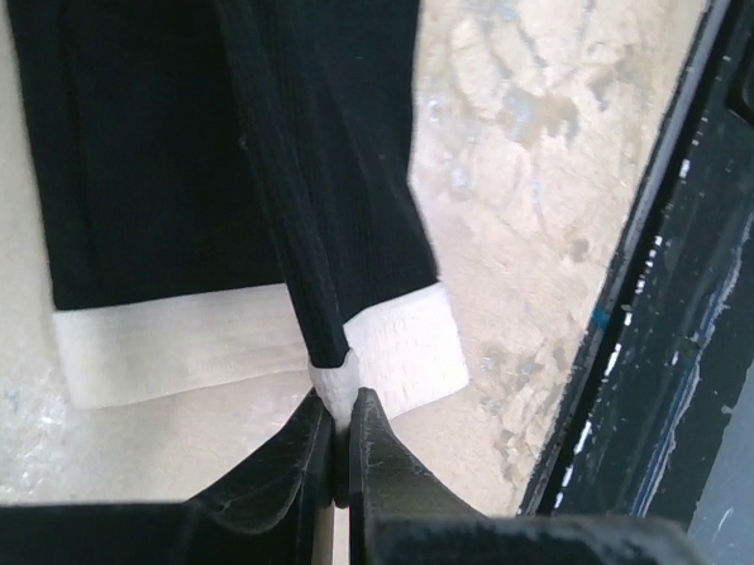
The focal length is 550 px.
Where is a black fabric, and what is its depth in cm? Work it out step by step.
Location: (219, 120)
Endpoints: (38, 183), (406, 183)
Span in the image = 406 - 38 = 368 px
Actual span ≈ 13.6 cm
Depth = focal length * actual span / span in the image = 550 * 13.6 / 368 = 20.3 cm
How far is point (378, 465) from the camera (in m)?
0.089
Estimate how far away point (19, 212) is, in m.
0.180
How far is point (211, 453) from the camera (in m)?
0.218
